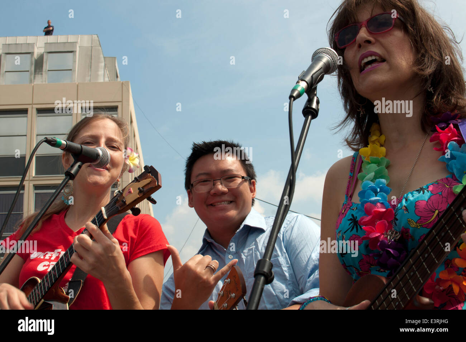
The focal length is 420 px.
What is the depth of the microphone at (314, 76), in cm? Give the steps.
Opposite edges: (327, 47), (293, 100)
True span across the view: about 28.0 cm
Span in the image = sqrt((327 - 293)^2 + (100 - 47)^2) = 63 px
Depth = focal length * true span / span in the image = 420 * 28.0 / 63 = 186.7 cm
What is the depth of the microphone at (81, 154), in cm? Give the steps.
Opposite edges: (45, 142), (109, 155)
True span across the view: about 40.5 cm
Span in the image = sqrt((109 - 45)^2 + (155 - 142)^2) = 65 px
Depth = focal length * true span / span in the image = 420 * 40.5 / 65 = 261.7 cm
